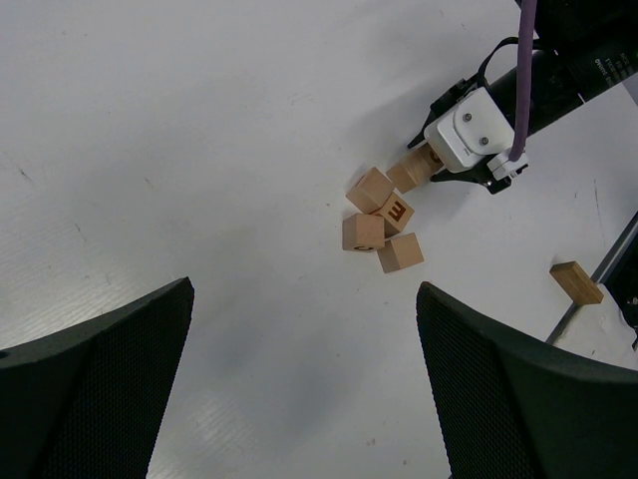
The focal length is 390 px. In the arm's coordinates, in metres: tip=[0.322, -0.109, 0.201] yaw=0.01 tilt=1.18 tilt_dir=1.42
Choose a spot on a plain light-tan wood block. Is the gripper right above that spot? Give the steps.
Plain light-tan wood block: at (402, 253)
Where the gripper would land: (227, 319)
Gap right in the picture ≈ 0.154 m
Gap up in the picture ≈ 0.065 m
Picture right, in the arm's axes = (cos(yaw), sin(yaw)) = (cos(0.01), sin(0.01)) = (1.000, 0.010)
Picture up, in the arm's axes = (-sin(yaw), cos(yaw)) = (-0.010, 1.000)
Move = gap right × picture right + gap up × picture up = 0.154 × (1.000, 0.010) + 0.065 × (-0.010, 1.000) = (0.153, 0.067) m
Target = tip + move = (0.322, -0.109) + (0.153, 0.067) = (0.475, -0.042) m
Distance to move = √(0.153² + 0.067²) = 0.167 m
Lined up (within 0.02 m)? 0.167 ≥ 0.02, so no
